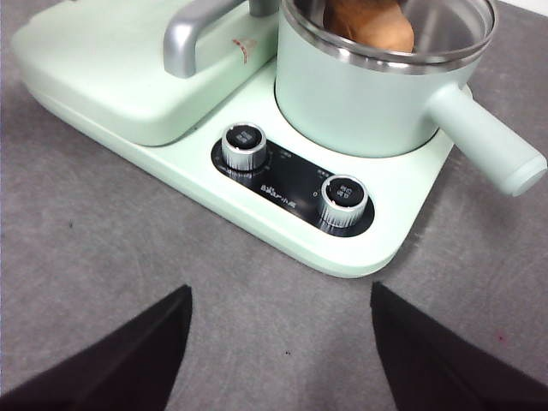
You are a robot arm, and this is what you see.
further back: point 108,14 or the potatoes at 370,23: Point 108,14.
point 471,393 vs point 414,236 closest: Point 471,393.
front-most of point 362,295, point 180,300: Point 180,300.
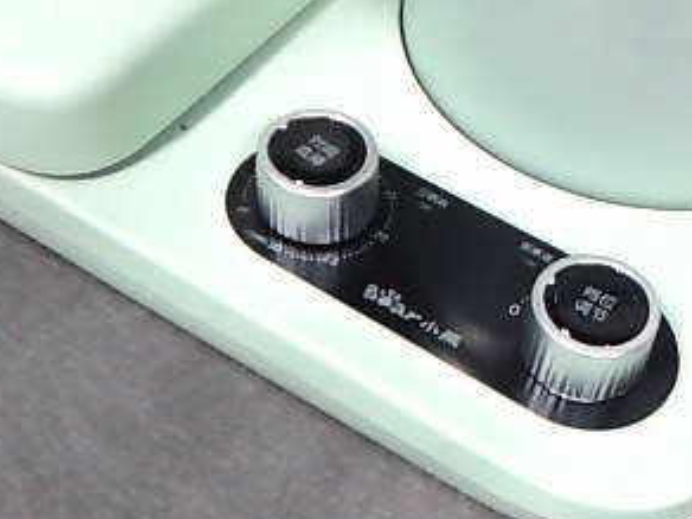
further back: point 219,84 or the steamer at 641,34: Point 219,84.
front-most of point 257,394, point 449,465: Point 449,465.
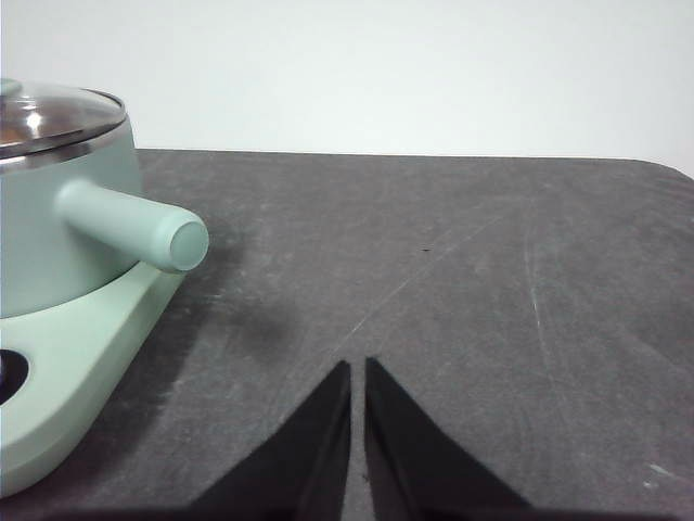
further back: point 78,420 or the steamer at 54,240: The steamer at 54,240.
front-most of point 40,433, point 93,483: Point 40,433.
